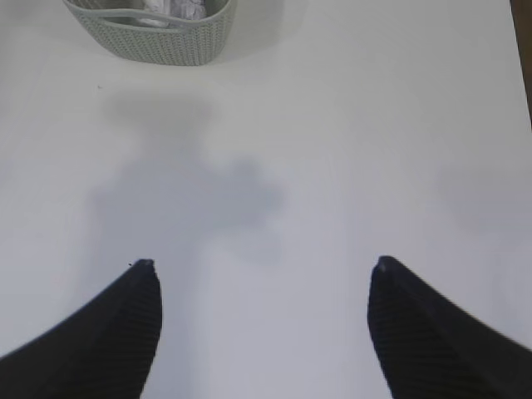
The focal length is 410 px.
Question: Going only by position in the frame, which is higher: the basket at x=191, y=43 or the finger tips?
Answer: The basket at x=191, y=43

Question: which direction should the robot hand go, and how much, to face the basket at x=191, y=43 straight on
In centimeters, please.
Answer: Left 6.0 centimeters, up 3.5 centimeters

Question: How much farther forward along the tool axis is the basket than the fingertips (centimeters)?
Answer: Roughly 29.4 centimeters

